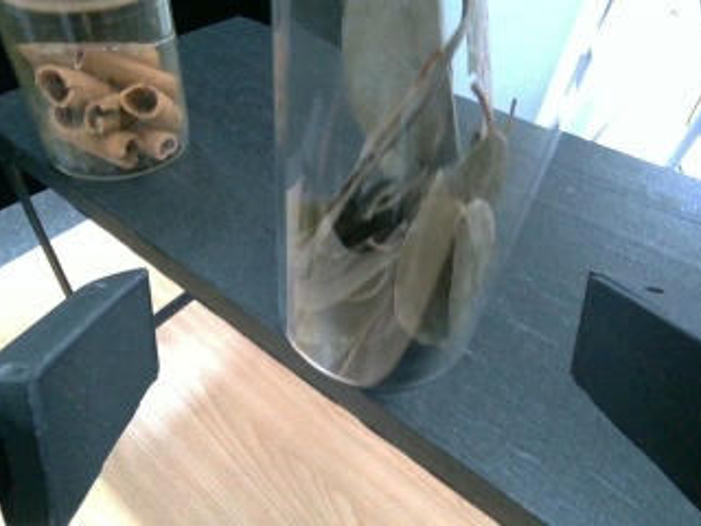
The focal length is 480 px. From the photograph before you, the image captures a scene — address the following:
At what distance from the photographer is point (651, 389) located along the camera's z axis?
0.262 feet

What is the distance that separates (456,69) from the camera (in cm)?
8.2

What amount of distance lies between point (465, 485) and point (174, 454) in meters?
0.264

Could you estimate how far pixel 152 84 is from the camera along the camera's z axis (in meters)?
0.187

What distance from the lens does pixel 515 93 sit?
3.42 inches

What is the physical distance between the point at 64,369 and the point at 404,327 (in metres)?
0.079

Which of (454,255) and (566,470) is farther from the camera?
(566,470)

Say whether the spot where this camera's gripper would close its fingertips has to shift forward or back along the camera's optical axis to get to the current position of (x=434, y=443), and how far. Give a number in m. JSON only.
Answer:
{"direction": "forward", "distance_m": 0.018}

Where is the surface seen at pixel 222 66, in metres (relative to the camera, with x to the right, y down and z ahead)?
(-0.079, -0.120, 0.286)

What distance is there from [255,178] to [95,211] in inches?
2.69

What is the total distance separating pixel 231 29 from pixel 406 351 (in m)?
0.295

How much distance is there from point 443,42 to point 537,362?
108 mm

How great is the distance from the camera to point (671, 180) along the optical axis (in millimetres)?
235

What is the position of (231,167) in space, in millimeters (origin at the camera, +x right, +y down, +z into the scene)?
(-54, -43, 212)

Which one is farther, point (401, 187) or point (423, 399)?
point (423, 399)

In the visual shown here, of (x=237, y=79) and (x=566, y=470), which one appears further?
(x=237, y=79)

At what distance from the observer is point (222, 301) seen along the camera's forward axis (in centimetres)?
16.3

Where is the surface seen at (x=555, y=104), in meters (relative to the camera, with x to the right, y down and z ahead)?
(0.039, -0.030, 0.093)

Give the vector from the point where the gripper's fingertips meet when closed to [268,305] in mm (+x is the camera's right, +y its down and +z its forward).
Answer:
(-29, 8, 45)

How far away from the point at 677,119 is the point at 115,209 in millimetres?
1915

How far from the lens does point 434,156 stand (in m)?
0.092

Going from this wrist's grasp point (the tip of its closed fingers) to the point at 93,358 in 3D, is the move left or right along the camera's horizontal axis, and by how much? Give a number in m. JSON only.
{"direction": "left", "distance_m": 0.041}

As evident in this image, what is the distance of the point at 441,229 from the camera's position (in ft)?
0.329

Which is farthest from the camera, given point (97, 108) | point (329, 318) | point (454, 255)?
point (97, 108)

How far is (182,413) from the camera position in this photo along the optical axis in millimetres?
352

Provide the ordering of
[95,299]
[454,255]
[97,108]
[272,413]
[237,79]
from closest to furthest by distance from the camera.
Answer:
[95,299] < [454,255] < [97,108] < [237,79] < [272,413]

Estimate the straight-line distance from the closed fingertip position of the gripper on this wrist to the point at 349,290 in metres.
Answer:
0.005
